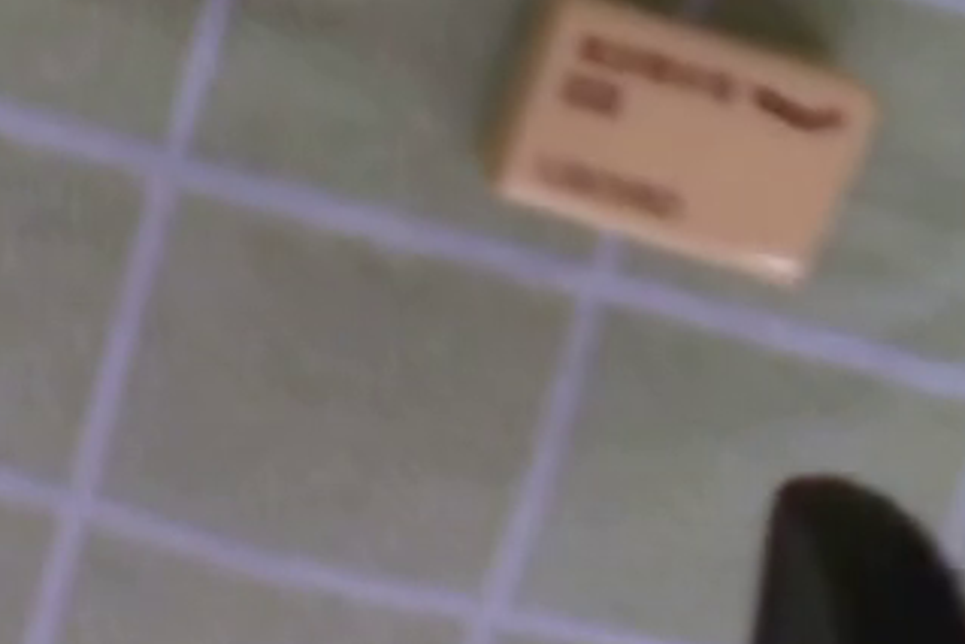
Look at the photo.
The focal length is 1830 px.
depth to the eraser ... 18.7 centimeters
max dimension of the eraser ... 3.6 centimeters
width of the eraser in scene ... 2.3 centimeters
